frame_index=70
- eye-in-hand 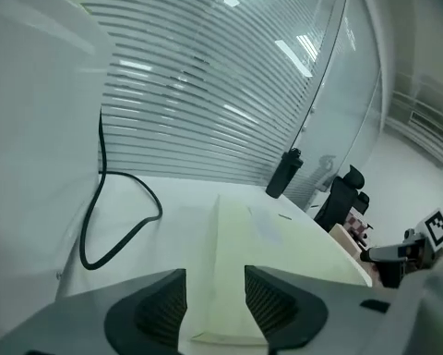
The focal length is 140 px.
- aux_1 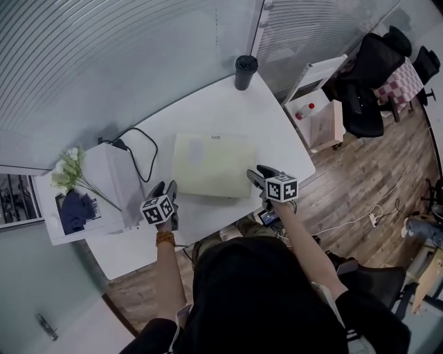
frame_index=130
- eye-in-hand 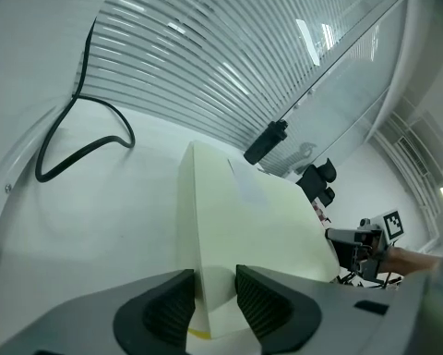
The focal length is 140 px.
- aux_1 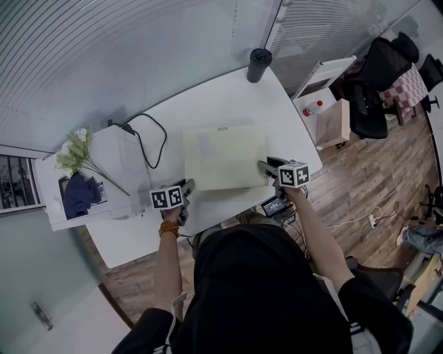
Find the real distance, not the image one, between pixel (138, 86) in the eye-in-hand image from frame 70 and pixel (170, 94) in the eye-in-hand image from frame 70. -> 2.9 in
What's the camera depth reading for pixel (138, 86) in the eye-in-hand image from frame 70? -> 9.8 in
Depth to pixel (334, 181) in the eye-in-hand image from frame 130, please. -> 120.5 in
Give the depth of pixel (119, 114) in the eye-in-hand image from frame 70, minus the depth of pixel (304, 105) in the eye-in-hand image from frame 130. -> -14.4 in
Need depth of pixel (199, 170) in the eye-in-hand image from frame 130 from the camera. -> 6.0 in
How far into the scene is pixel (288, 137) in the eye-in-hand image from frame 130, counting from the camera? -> 31.0 in
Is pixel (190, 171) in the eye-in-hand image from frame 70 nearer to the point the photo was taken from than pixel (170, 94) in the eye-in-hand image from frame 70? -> No
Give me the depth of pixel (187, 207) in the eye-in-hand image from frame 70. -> 12.0 in
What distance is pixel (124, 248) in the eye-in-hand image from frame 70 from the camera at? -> 6.2 in
